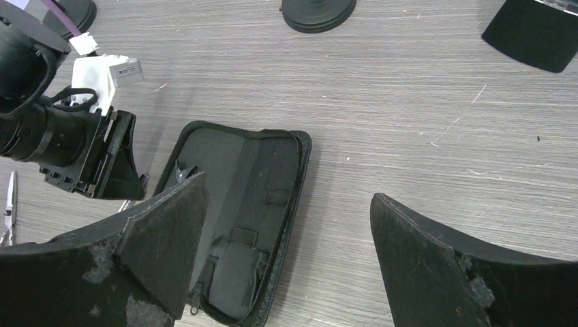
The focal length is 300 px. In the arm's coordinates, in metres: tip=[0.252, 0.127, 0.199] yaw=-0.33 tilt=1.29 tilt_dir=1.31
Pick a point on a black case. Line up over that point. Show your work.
Black case: at (253, 163)
Where the gripper would land: (331, 245)
Offset right in the picture ~ -0.088 m
Offset up in the picture ~ 0.100 m
Picture right, in the arm's axes = (cos(yaw), sin(yaw)) = (cos(-0.33), sin(-0.33)) = (0.946, -0.324)
Picture up, in the arm's axes = (-sin(yaw), cos(yaw)) = (0.324, 0.946)
Move = offset right * picture right + offset up * picture up = -0.088 * (0.946, -0.324) + 0.100 * (0.324, 0.946) = (-0.051, 0.123) m
New position = tip + move = (0.252, 0.127) + (-0.051, 0.123) = (0.201, 0.250) m
Distance to move = sqrt((-0.051)**2 + 0.123**2) = 0.133 m
Lined up before the move (within 0.02 m)? 0.133 >= 0.02, so no
